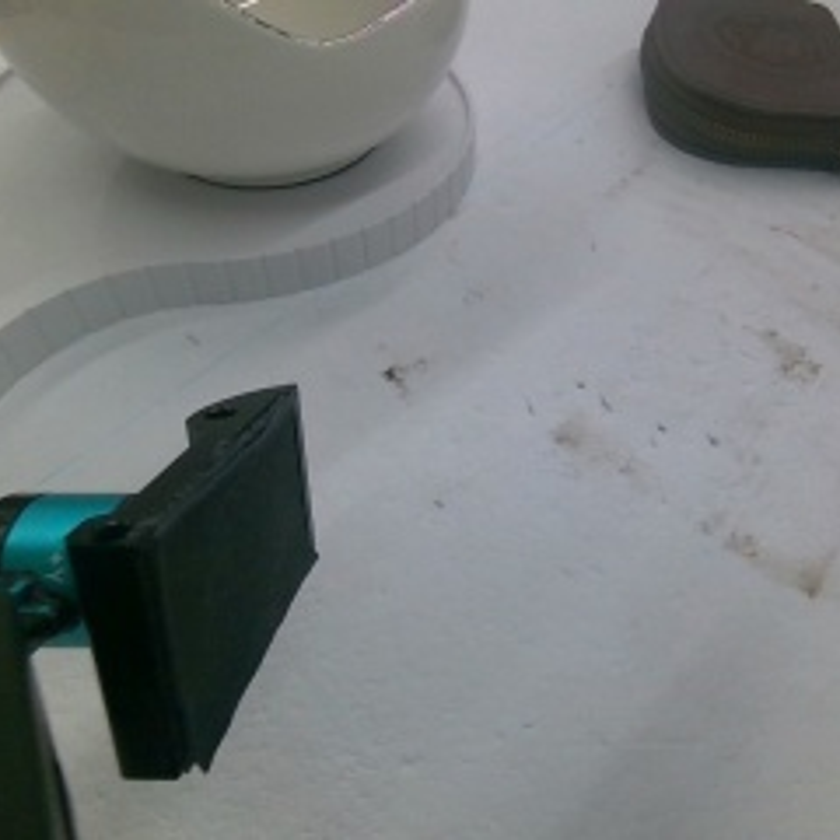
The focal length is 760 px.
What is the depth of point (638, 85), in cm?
32.6
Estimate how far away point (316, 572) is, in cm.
16.9
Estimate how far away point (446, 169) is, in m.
0.25
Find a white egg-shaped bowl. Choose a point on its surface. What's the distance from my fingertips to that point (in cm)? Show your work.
Where the fingertips would meet: at (597, 470), depth: about 11.4 cm
White egg-shaped bowl: at (246, 92), depth: about 18.7 cm
Ahead = object depth - fingertip depth = 18.7 - 11.4 = 7.3 cm
Right of the fingertips: about -8.0 cm
Down from the fingertips: about -8.9 cm
Total distance = sqrt(ahead^2 + right^2 + down^2) = sqrt(7.3^2 + (-8.0)^2 + (-8.9)^2) = 14.0 cm
